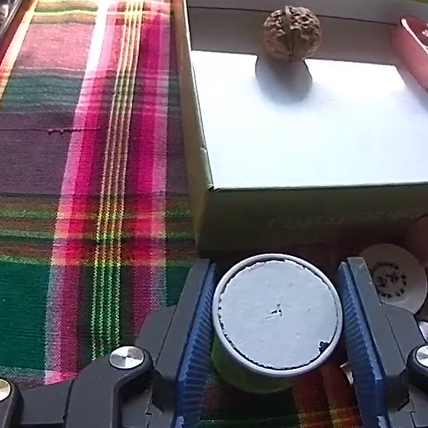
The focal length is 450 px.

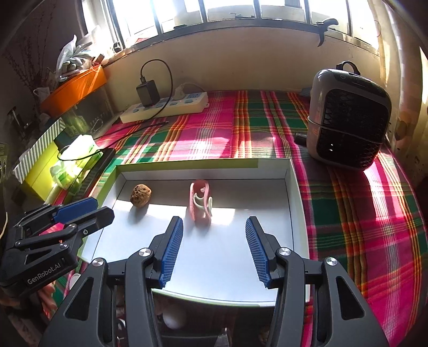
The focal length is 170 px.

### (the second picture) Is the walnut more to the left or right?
left

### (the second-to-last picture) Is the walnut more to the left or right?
right

